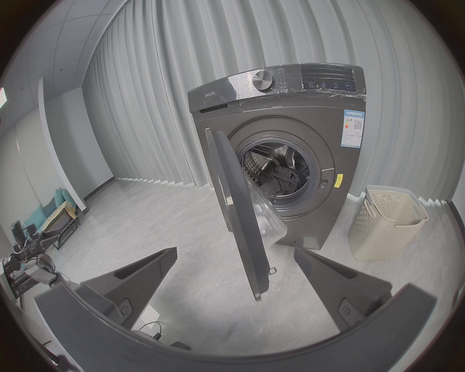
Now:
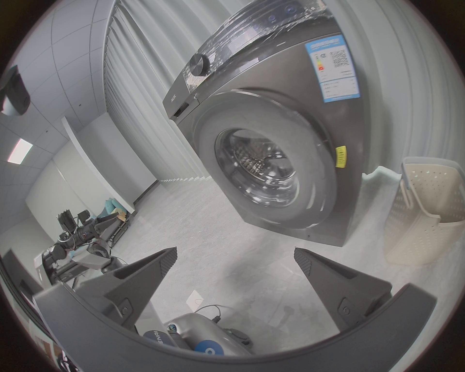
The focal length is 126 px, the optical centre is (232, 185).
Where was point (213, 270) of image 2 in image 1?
[198, 281]
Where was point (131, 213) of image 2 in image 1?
[81, 210]
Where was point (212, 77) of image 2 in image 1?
[270, 96]
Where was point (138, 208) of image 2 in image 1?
[89, 206]
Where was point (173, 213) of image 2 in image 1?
[136, 217]
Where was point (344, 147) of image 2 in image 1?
[342, 175]
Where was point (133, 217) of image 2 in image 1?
[83, 215]
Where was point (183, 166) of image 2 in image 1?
[151, 167]
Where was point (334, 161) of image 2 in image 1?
[334, 183]
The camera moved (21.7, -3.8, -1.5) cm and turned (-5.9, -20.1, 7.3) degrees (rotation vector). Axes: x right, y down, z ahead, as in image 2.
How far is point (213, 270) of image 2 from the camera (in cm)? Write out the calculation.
Match in image 1: (198, 281)
Lens distortion: too large to triangulate
Depth ≈ 67.6 cm
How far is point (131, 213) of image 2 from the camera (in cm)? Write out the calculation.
Match in image 1: (81, 210)
Lens distortion: too large to triangulate
Depth ≈ 240.5 cm
